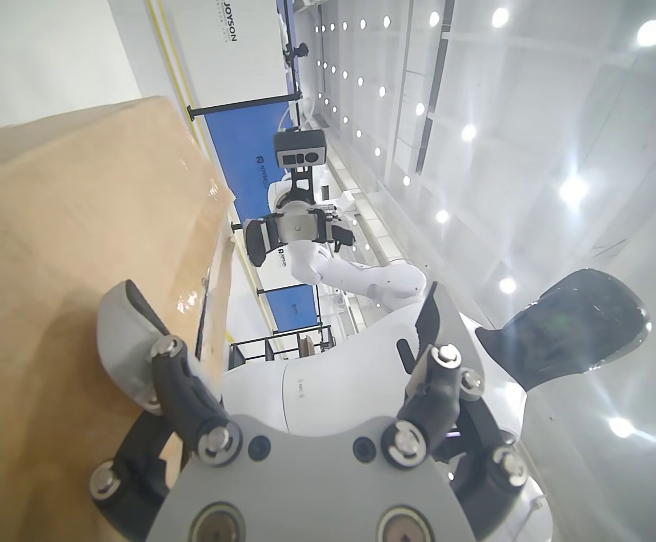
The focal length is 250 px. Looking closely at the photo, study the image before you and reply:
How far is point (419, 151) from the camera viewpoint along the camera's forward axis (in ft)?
16.13

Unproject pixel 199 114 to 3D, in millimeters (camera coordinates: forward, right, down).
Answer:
(2441, -1168, -1652)

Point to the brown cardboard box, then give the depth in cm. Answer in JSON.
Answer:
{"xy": [92, 206], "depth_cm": 10.8}

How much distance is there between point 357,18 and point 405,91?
226.3 centimetres

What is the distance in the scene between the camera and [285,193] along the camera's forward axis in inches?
15.75

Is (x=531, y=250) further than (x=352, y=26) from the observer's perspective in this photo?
No

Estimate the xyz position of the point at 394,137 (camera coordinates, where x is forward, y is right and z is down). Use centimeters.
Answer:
(534.4, 180.7, -305.8)

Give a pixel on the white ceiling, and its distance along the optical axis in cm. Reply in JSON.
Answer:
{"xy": [538, 77], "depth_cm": 278.4}

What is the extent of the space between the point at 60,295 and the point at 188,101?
307.5cm

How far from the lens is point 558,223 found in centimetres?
308.9

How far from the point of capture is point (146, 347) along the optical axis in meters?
0.08

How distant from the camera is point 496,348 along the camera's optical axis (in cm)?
46.2

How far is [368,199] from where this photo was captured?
22.125 ft

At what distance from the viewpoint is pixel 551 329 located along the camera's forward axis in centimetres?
43.1

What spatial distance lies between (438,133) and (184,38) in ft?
13.88

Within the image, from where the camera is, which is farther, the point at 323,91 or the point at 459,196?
the point at 323,91

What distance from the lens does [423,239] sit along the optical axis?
539.4cm

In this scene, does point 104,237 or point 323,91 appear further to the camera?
point 323,91

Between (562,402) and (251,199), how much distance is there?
5156 millimetres
